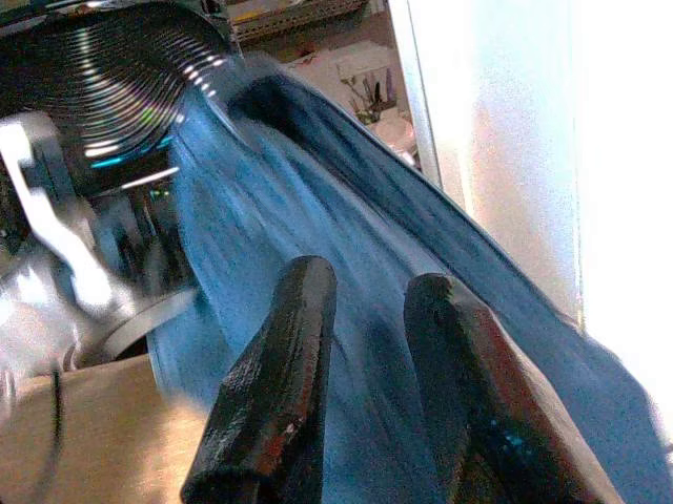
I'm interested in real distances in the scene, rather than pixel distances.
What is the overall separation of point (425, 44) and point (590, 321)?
0.23 m

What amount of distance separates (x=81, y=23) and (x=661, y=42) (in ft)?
2.50

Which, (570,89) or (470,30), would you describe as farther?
(470,30)

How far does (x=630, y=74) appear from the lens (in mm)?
214

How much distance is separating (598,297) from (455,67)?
0.19 metres

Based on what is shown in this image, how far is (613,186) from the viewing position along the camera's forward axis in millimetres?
235

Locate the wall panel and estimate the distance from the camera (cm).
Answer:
[505, 158], 30.0 cm

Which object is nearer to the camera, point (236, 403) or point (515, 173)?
point (236, 403)

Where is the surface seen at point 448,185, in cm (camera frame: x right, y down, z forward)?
(9.9, -5.4, 36.8)

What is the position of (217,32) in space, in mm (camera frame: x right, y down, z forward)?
(-194, -356, 697)

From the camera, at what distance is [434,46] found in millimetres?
318

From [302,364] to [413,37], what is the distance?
314mm

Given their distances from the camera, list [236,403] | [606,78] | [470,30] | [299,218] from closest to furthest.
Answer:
[236,403] < [299,218] < [606,78] < [470,30]

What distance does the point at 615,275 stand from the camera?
0.26 metres

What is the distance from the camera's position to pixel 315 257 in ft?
0.32

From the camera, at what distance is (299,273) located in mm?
87

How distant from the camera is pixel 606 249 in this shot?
25.0 cm

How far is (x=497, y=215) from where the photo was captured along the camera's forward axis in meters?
0.34
